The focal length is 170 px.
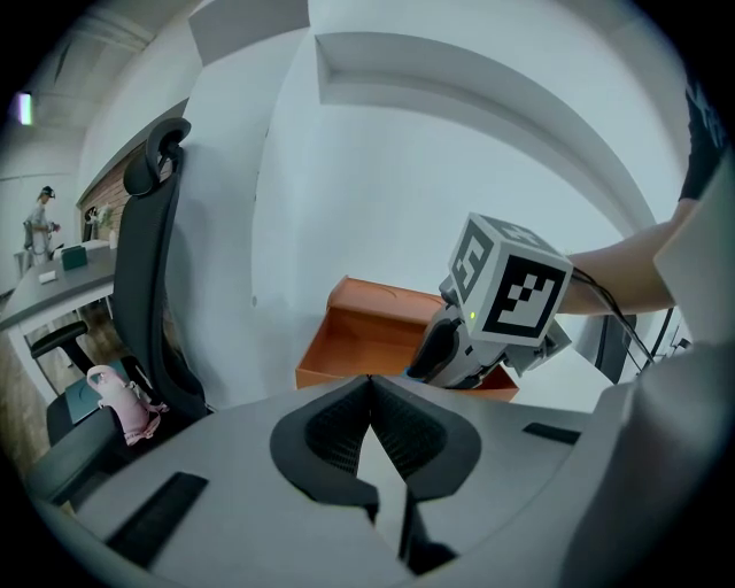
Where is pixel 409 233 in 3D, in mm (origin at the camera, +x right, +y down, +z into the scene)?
(122, -173, 484)

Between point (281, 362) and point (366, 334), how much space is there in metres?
0.449

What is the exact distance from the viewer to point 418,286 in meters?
0.528

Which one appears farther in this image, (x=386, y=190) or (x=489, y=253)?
(x=386, y=190)

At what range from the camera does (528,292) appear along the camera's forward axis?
86 millimetres

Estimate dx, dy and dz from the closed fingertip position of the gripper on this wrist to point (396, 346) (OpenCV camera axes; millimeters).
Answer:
(42, 37, 175)

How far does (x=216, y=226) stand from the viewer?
324 mm

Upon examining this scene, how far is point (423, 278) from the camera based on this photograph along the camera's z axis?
519 mm

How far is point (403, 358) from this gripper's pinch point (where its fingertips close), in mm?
166

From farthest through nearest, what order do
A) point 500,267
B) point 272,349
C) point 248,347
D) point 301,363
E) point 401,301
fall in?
point 272,349
point 248,347
point 401,301
point 301,363
point 500,267

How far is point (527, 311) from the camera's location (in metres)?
0.090

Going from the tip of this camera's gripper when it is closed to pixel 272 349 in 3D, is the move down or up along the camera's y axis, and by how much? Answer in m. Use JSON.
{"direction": "down", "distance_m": 0.128}

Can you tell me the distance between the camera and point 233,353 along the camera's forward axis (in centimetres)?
44.3

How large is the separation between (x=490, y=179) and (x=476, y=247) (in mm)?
525

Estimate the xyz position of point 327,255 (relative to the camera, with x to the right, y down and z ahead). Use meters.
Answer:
(-0.123, -0.116, 0.524)

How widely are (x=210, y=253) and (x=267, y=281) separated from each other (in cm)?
16.9

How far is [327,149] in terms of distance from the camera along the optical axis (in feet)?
1.399

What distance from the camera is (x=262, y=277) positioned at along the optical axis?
1.262 ft

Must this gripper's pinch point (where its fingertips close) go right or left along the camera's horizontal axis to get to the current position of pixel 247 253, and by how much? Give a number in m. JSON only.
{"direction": "left", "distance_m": 0.272}

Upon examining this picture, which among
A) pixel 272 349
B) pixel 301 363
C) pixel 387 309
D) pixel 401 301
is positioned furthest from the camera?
pixel 272 349

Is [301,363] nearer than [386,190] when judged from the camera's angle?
Yes

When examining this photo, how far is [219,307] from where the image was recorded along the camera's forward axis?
391 millimetres

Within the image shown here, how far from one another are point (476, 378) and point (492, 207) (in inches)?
20.98

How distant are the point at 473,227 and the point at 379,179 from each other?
429 millimetres

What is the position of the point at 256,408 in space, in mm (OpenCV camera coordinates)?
(-50, 52, 62)

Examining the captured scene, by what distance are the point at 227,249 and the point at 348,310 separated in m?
0.335
